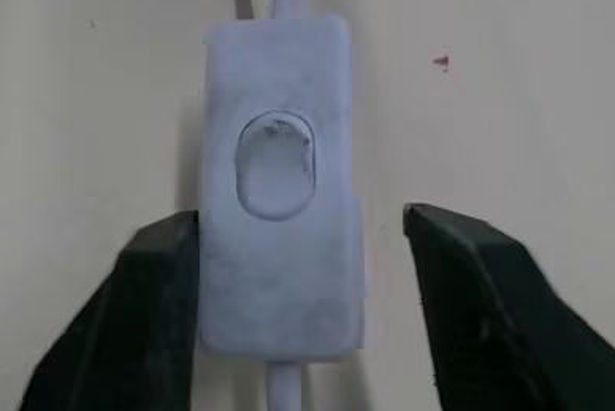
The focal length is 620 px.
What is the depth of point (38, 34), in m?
0.130
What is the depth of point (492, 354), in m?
0.070
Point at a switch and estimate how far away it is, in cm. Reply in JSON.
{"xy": [279, 211], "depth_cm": 9.4}
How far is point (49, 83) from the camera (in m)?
0.126
